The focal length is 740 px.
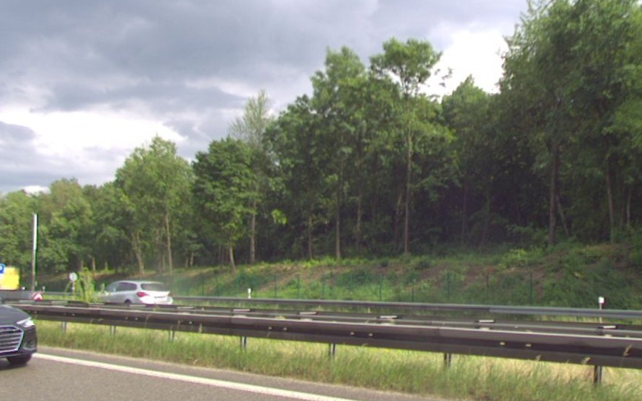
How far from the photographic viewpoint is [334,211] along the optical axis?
227 ft

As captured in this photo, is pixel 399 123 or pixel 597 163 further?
pixel 399 123

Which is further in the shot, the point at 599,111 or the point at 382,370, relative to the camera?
the point at 599,111

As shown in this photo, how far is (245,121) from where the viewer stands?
80.9 m

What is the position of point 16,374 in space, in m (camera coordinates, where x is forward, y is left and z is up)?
(11.11, 4.50, -2.52)

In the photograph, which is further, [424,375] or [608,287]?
[608,287]

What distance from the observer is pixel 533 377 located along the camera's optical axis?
779 centimetres

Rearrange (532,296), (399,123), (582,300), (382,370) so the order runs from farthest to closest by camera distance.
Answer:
(399,123) > (532,296) > (582,300) > (382,370)

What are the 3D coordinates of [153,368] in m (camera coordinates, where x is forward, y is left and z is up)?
(11.71, 2.64, -2.58)

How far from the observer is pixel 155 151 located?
258 feet

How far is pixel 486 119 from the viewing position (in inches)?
2344

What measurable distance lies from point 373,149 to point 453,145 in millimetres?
6750

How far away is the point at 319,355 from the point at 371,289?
108 feet

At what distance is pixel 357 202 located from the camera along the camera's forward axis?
2851 inches

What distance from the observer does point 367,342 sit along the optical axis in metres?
9.55

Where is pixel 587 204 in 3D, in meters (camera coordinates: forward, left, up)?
(46.82, -17.10, -0.23)

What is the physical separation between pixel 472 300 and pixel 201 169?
31.4 meters

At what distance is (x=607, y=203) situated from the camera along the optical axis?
46207 mm

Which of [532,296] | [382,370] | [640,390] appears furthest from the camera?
[532,296]

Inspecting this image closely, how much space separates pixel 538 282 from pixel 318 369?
29858 mm

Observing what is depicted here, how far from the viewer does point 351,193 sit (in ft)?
207

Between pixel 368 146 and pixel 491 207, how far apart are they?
11.5m

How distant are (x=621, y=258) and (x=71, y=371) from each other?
3069 centimetres
